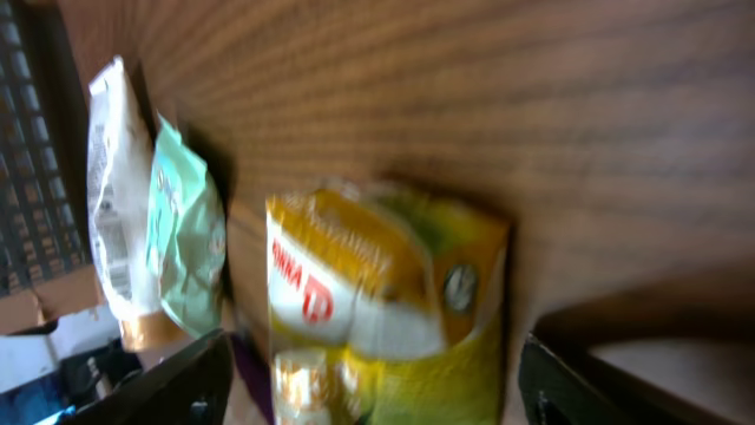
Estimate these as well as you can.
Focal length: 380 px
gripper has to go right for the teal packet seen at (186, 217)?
Nope
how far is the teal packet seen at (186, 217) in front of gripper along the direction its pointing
10.8 cm
